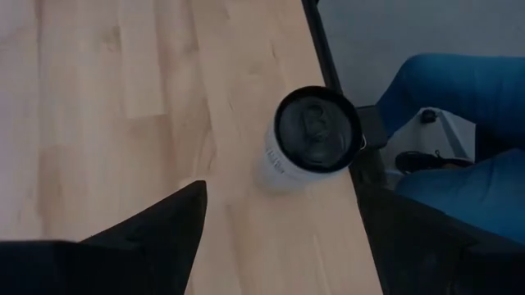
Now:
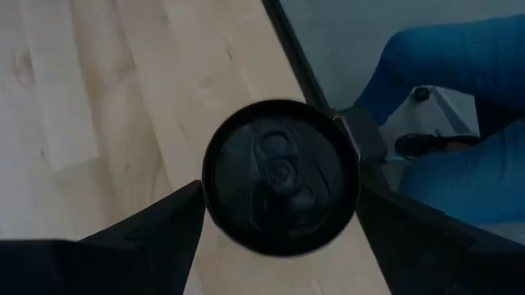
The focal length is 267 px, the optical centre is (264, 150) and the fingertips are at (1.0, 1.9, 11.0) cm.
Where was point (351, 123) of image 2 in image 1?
[364, 120]
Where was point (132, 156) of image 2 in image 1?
[189, 118]
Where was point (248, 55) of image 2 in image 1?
[287, 54]
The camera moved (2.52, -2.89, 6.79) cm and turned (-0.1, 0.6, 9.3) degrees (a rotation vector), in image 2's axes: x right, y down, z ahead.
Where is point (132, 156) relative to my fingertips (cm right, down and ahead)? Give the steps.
In image 1: (189, 118)
Lens distortion: small
Corrected for the turn = (189, 118) rotated by (0.1, -0.6, -9.3) degrees = (182, 130)
Disparity in x = 182 - 132 = 50 px
Pixels from centre = 182 - 264 = -82 px
Depth = (focal length × move right - pixels from centre × move ahead) / disparity = (267 × 2.52 - (-82) × 6.79) / 50 = (672.84 - (-556.78)) / 50 = 1229.62 / 50 = 24.6 cm
Right of the camera = (x - centre x) × depth / focal length = (132 - 264) × 24.6 / 267 = -12.2 cm
Down from the camera = (y - centre y) × depth / focal length = (156 - 150) × 24.6 / 267 = 0.6 cm
From the fingertips = (right, down, depth) - fingertips = (-12.2, 0.6, 24.6) - (1.0, 1.9, 11.0) = (-13.2, -1.3, 13.6) cm
Would the fingertips close on that exact spot? no
